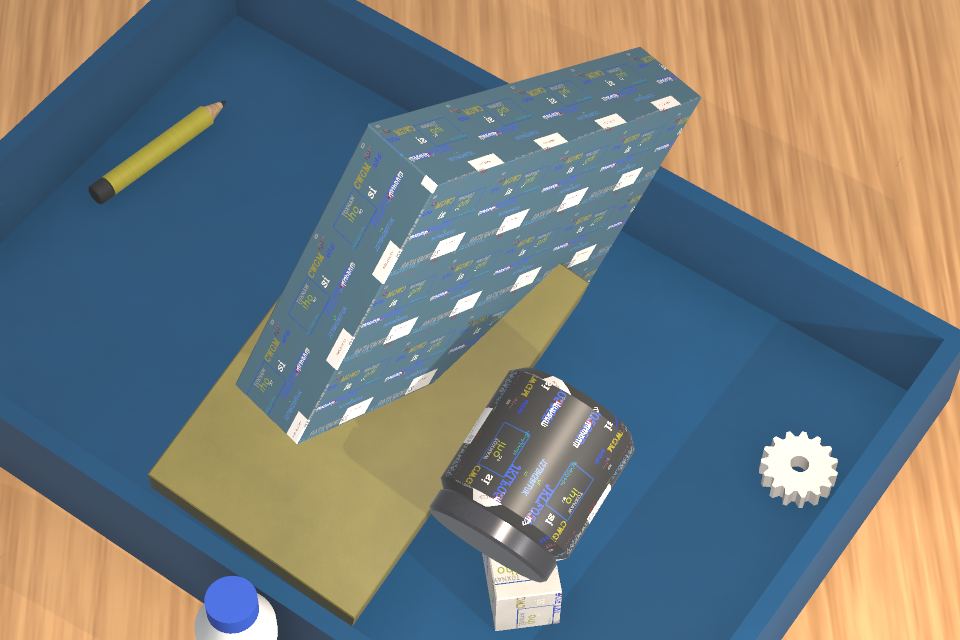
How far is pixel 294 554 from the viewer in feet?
4.348

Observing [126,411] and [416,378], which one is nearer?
[416,378]

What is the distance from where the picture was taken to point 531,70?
162.4 cm

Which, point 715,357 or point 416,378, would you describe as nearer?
point 416,378

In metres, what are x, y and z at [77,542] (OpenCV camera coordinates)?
(-0.252, 0.139, 1.400)

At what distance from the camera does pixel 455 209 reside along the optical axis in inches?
47.05

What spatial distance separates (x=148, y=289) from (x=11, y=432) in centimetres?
17.5

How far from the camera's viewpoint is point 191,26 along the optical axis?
159.9 centimetres

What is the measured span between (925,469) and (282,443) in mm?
416

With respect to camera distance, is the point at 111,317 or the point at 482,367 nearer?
the point at 482,367

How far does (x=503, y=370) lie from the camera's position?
136.4 cm

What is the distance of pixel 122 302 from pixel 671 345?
36.8 cm

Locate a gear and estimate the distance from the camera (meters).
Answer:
(793,480), 1.412 meters

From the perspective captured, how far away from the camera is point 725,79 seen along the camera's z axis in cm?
162.1

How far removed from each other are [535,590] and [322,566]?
0.419 ft

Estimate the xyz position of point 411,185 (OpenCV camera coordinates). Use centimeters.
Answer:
(-3.6, -7.0, 116.3)

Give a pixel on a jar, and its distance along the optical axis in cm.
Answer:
[532,473], 127.3 cm

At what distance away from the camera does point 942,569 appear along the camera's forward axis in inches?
54.93

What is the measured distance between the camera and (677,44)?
1639 millimetres
